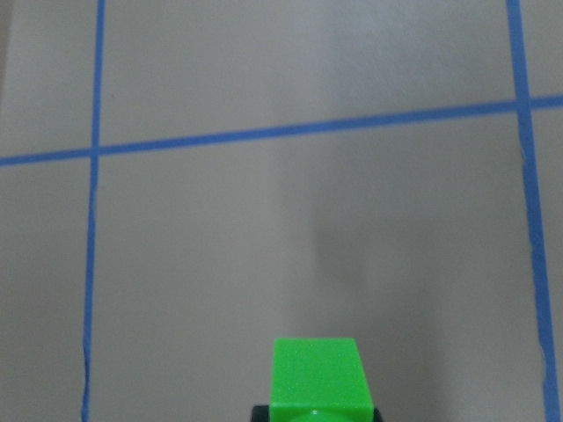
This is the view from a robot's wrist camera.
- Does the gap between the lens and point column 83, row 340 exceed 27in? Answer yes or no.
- No.
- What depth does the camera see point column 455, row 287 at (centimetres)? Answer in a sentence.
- The distance between the lens and point column 455, row 287 is 32cm.
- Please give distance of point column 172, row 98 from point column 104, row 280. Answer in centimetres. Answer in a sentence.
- Point column 104, row 280 lies at a distance from point column 172, row 98 of about 20cm.
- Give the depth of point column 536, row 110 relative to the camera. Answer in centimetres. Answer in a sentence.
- Along the camera's viewing axis, point column 536, row 110 is 32cm out.
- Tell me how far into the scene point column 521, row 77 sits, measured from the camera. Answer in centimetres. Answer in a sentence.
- From the viewpoint of this photo, point column 521, row 77 is 32cm away.
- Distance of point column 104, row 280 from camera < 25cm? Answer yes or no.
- No.
